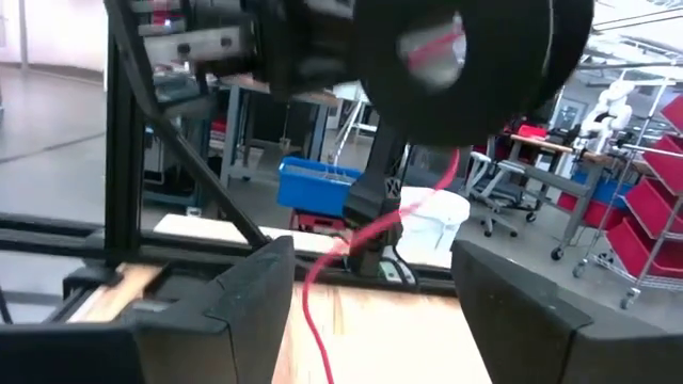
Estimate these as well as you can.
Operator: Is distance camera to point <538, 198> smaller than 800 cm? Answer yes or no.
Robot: Yes
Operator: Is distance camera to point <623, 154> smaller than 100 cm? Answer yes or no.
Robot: No
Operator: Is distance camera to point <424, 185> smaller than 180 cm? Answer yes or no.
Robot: No
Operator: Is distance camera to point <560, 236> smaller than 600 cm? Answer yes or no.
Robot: Yes
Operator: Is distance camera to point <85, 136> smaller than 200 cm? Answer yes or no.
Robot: No
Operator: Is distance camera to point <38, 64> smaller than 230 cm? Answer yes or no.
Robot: No
